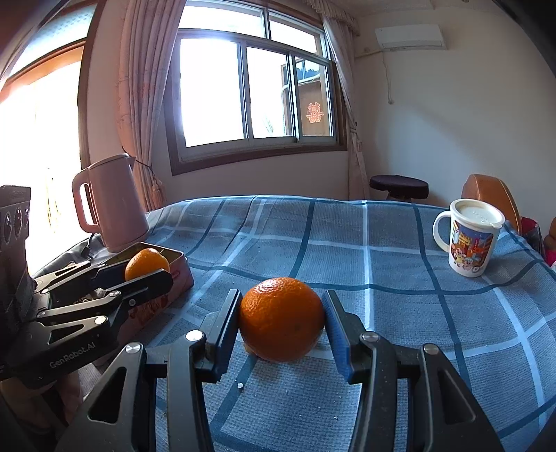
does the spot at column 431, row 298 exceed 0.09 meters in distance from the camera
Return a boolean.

True

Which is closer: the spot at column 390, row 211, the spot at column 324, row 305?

The spot at column 324, row 305

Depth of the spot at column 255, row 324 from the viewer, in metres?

0.095 meters

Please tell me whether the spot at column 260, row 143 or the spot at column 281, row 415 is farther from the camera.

The spot at column 260, row 143

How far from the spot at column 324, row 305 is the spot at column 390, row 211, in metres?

0.315 meters

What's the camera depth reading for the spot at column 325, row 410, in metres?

0.120 meters

